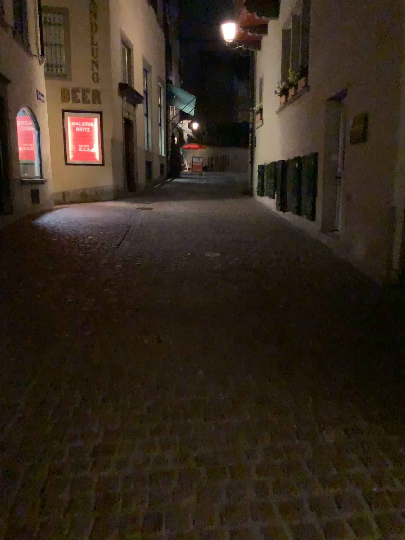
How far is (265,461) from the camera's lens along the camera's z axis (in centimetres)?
189

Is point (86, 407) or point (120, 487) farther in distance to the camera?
point (86, 407)

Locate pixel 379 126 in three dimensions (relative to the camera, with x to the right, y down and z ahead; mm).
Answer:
(1739, -1343, 4363)

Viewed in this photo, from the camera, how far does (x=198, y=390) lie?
2490 millimetres

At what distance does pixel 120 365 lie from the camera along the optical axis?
111 inches

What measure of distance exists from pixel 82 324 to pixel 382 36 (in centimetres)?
372

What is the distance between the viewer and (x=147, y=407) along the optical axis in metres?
2.34

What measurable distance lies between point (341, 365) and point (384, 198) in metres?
2.33

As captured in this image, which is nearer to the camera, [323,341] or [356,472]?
[356,472]

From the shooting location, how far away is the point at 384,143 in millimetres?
4348

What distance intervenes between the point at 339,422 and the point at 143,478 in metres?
0.97

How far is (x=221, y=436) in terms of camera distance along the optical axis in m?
2.07

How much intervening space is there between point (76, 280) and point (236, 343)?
219 centimetres

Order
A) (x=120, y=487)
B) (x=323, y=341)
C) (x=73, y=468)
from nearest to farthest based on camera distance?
(x=120, y=487), (x=73, y=468), (x=323, y=341)

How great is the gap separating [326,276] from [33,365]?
2.98 meters

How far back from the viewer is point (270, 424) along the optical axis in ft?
7.09

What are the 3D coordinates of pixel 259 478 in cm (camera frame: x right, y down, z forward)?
(23, 86, 180)

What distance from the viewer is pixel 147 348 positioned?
10.1 feet

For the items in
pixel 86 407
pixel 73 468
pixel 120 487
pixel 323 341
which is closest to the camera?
pixel 120 487

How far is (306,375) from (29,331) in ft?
6.66

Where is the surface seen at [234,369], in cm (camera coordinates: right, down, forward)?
(20, 64, 273)

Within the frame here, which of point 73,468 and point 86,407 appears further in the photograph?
point 86,407

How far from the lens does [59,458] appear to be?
1.98 meters
